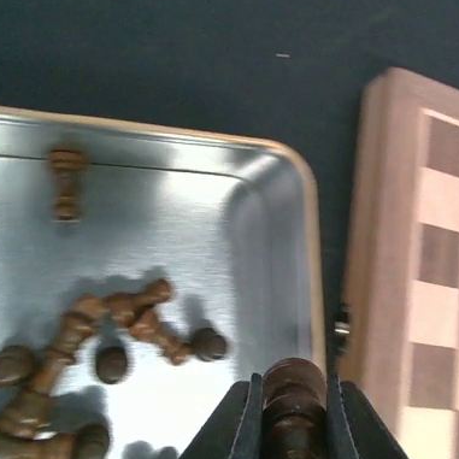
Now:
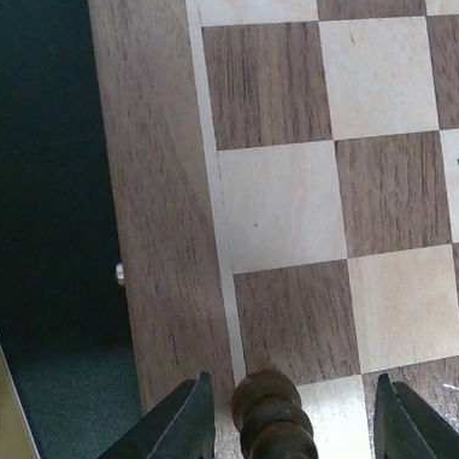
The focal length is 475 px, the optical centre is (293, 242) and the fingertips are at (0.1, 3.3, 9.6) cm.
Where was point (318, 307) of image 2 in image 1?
[443, 370]
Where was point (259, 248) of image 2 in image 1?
[424, 332]
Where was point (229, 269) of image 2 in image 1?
[411, 339]
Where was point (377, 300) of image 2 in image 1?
out of view
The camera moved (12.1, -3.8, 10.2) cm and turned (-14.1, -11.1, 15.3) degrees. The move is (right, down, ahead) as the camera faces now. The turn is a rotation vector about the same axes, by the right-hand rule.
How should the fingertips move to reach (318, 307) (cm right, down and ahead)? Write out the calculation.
Match in image 1: (443, 370)
Lens distortion: small
With the camera's turn undone = (443, 370) rotated by (14.1, 11.1, -15.3) degrees = (561, 198)
Disparity in x = 561 - 318 = 243 px
Pixels from centre = 561 - 293 = 268 px
Depth = (focal length * move right - pixels from centre * move ahead) / disparity = (475 * 12.1 - 268 * 10.2) / 243 = (5747.5 - 2733.6) / 243 = 3013.9 / 243 = 12.4 cm
Right of the camera = (x - centre x) * depth / focal length = (318 - 293) * 12.4 / 475 = 0.7 cm
Down from the camera = (y - centre y) * depth / focal length = (307 - 242) * 12.4 / 475 = 1.7 cm
Offset = (right, down, depth) - fingertips = (0.7, 1.7, 12.4) - (0.1, 3.3, 9.6) = (0.6, -1.6, 2.8) cm
Would the fingertips close on that exact spot? no
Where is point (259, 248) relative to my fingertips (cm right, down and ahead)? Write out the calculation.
Match in image 1: (424, 332)
Lens distortion: small
With the camera's turn undone = (424, 332) rotated by (14.1, 11.1, -15.3) degrees = (533, 164)
Disparity in x = 533 - 259 = 274 px
Pixels from centre = 533 - 293 = 240 px
Depth = (focal length * move right - pixels from centre * move ahead) / disparity = (475 * 12.1 - 240 * 10.2) / 274 = (5747.5 - 2448) / 274 = 3299.5 / 274 = 12.0 cm
Right of the camera = (x - centre x) * depth / focal length = (259 - 293) * 12.0 / 475 = -0.9 cm
Down from the camera = (y - centre y) * depth / focal length = (248 - 242) * 12.0 / 475 = 0.2 cm
Offset = (right, down, depth) - fingertips = (-0.9, 0.2, 12.0) - (0.1, 3.3, 9.6) = (-1.0, -3.1, 2.4) cm
Would the fingertips close on that exact spot? no
